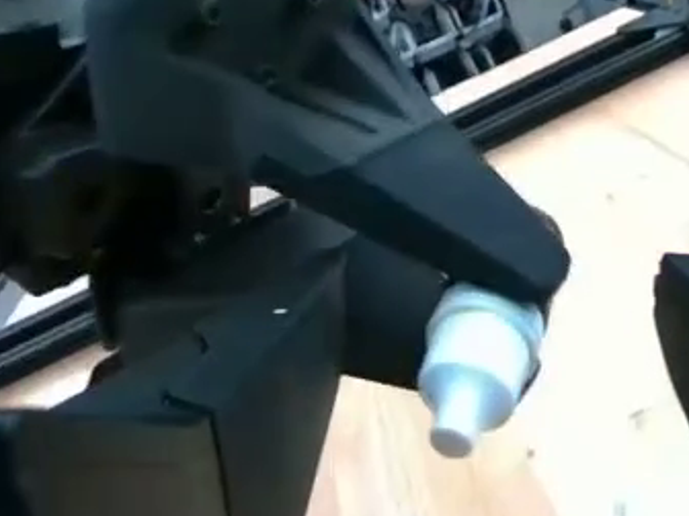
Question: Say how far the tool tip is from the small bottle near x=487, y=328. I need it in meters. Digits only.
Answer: 0.013

